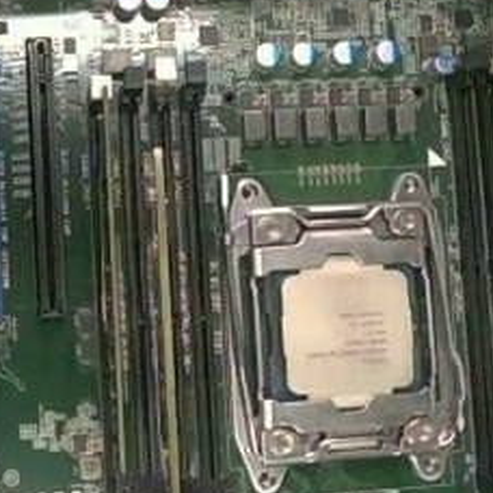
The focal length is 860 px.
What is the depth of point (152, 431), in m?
0.276
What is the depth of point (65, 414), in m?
0.277
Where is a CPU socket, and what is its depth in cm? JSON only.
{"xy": [347, 370], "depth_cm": 27.8}
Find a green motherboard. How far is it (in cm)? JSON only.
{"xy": [312, 44], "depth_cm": 29.3}
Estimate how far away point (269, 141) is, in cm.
28.9
